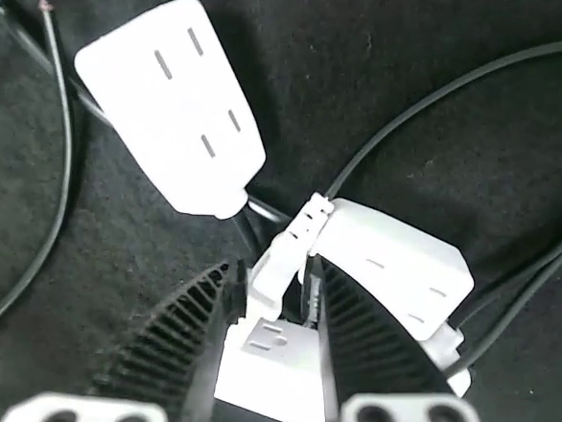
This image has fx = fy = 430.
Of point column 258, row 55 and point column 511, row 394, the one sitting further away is point column 511, row 394.
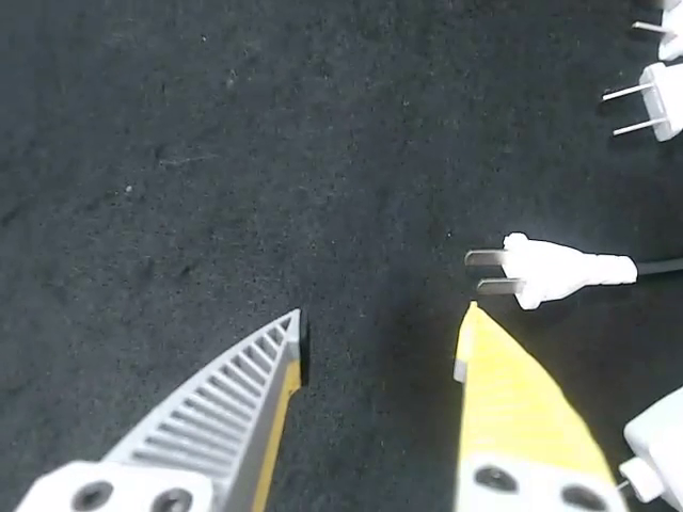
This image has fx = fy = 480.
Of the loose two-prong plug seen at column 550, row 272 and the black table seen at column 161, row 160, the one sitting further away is the black table.
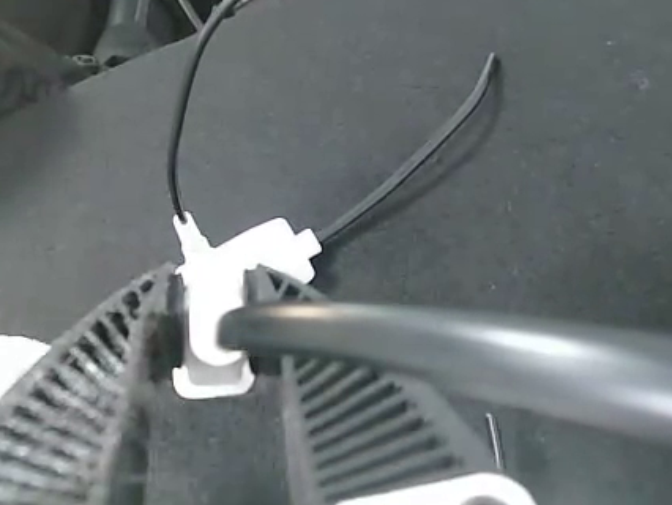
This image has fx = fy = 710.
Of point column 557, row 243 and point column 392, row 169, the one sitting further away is point column 392, row 169.
